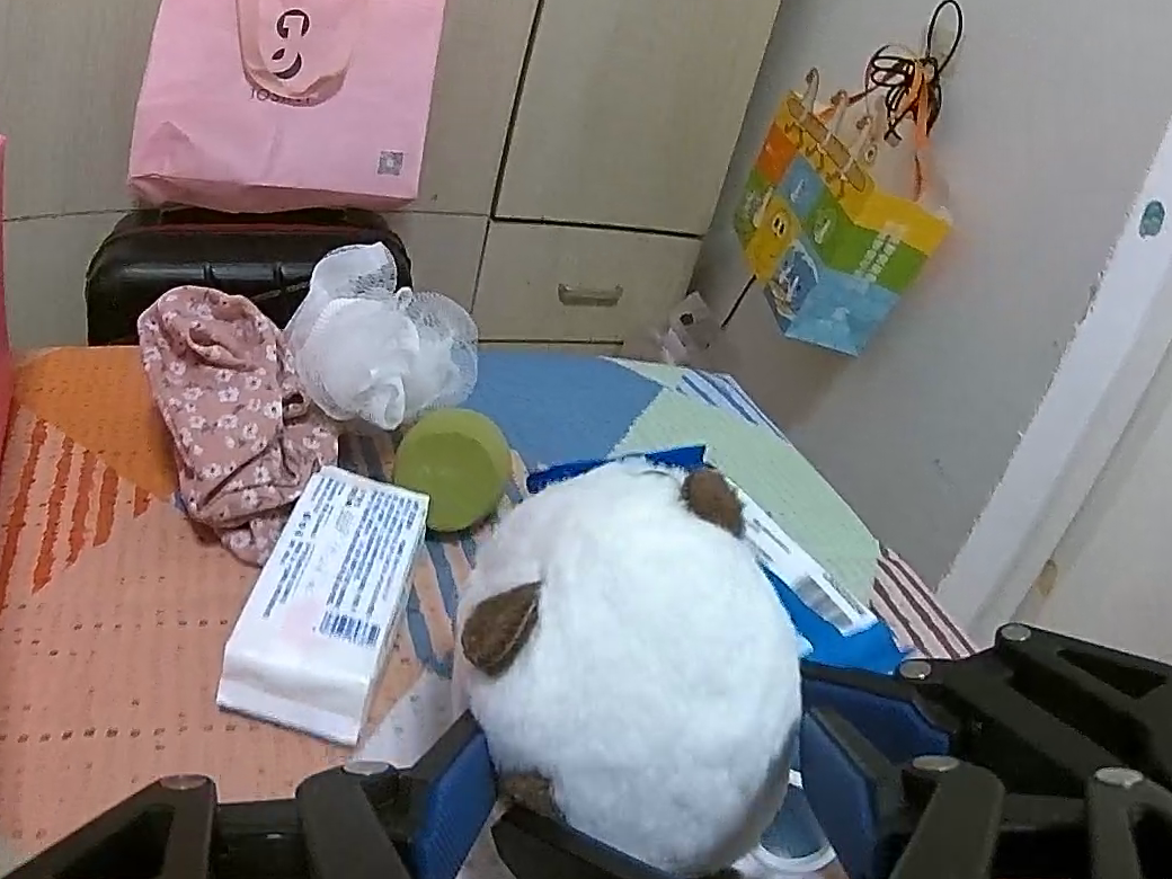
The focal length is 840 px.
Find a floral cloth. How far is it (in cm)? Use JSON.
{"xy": [231, 401], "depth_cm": 24.0}
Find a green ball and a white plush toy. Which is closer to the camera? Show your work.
Green ball: at (468, 469), depth ≈ 27.7 cm
White plush toy: at (637, 672), depth ≈ 14.3 cm
Comparison: 14.3 < 27.7
Closer: white plush toy
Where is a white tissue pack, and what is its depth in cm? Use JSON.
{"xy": [327, 604], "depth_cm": 21.6}
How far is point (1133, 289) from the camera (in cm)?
65.8
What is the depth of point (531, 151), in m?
1.007
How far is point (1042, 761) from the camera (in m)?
0.136
